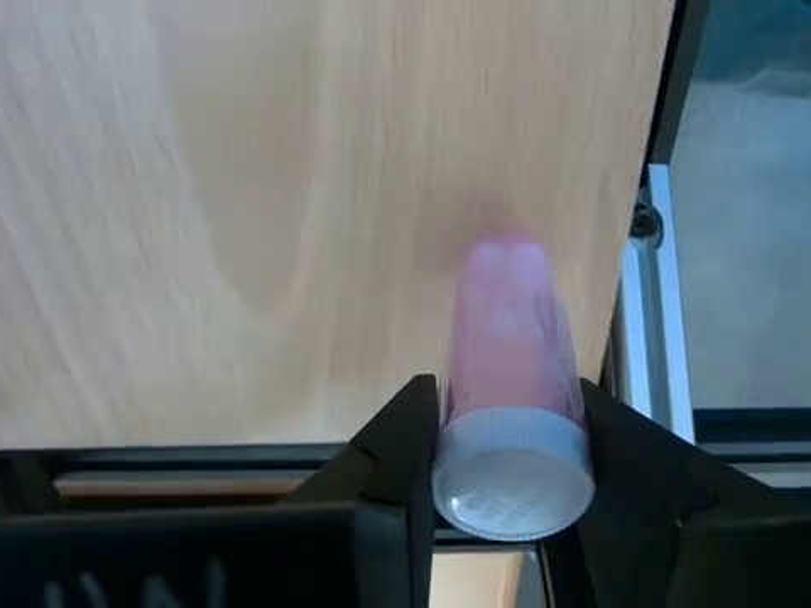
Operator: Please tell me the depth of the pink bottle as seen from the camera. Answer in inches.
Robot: The distance from the camera to the pink bottle comes out to 3 inches.
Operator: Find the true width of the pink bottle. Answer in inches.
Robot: To fit around the pink bottle, the fingers should spread 1 inch.
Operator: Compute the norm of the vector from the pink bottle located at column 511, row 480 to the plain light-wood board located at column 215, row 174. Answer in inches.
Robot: The pink bottle located at column 511, row 480 and the plain light-wood board located at column 215, row 174 are 4 inches apart.
